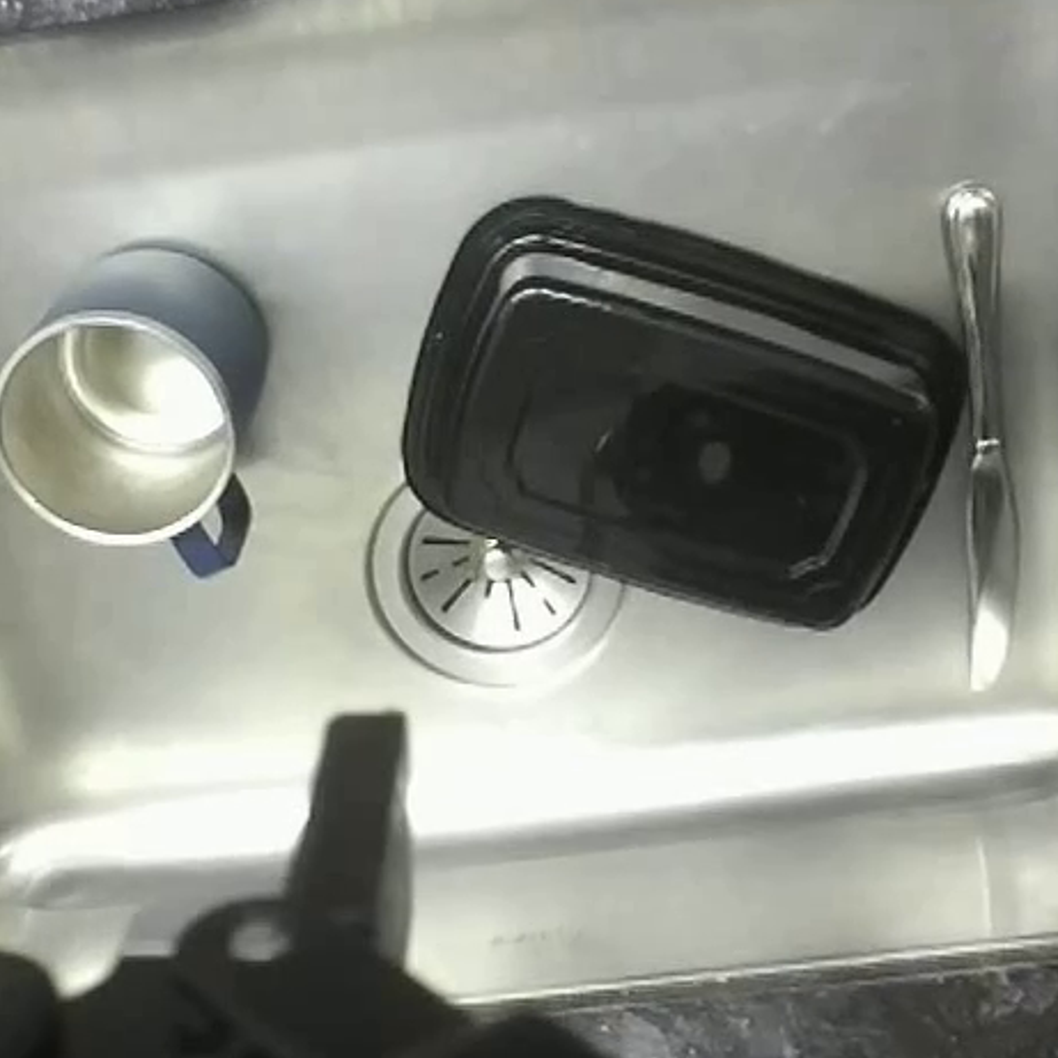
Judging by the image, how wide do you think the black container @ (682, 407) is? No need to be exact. 6 in
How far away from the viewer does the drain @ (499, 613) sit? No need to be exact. 31 in
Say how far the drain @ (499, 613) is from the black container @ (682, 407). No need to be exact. 6 in
